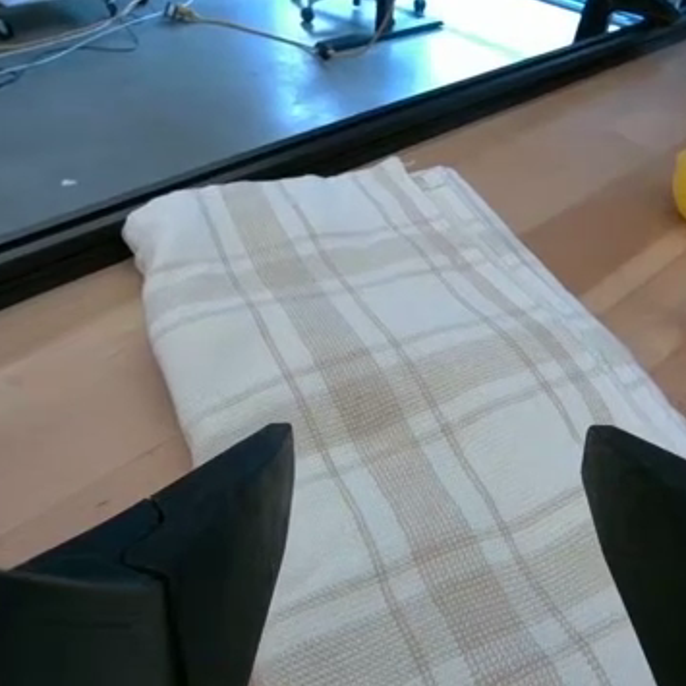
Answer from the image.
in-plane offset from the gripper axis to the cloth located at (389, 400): 0.5 cm to the left, then 3.8 cm down
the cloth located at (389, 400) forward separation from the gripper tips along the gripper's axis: 10.4 cm
